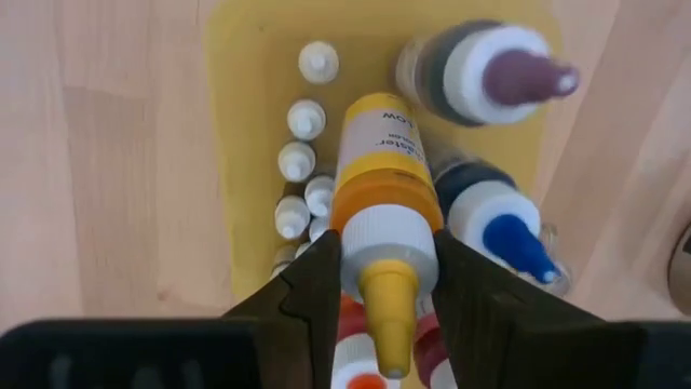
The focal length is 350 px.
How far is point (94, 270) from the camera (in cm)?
21.9
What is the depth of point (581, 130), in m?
0.217
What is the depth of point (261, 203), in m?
0.214
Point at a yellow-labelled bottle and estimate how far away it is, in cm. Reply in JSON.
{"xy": [387, 219], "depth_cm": 9.8}
